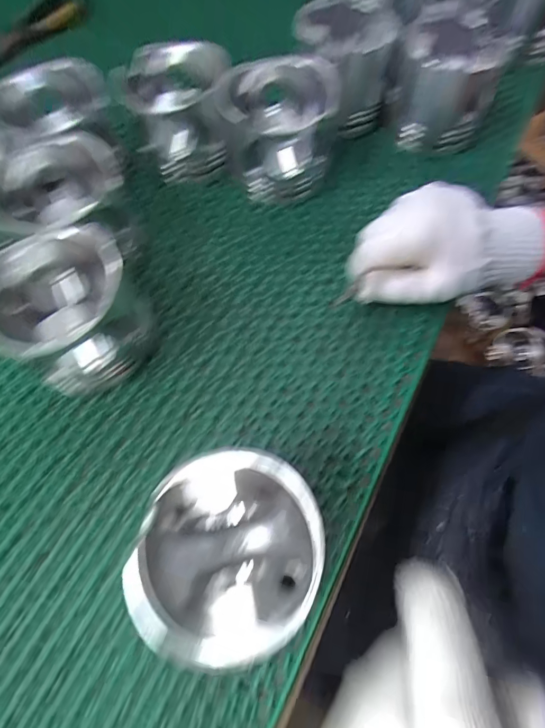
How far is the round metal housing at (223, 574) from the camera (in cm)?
21.5
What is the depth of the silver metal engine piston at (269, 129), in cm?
32.9
